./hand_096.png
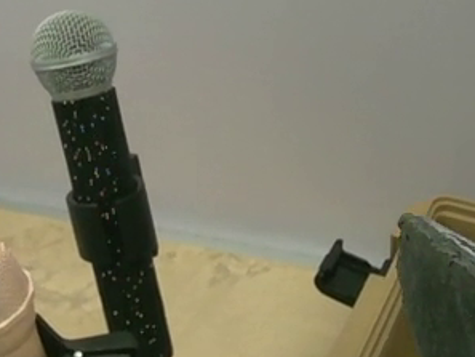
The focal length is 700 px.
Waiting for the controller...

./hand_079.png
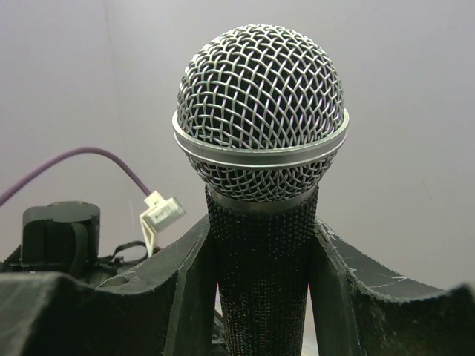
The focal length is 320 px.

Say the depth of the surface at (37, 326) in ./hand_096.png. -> around 0.37 m
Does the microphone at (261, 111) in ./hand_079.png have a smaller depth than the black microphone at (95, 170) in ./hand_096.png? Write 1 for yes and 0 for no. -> 1
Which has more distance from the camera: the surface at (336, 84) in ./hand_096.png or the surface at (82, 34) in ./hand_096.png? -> the surface at (336, 84) in ./hand_096.png
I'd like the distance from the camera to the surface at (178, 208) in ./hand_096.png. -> around 0.89 m
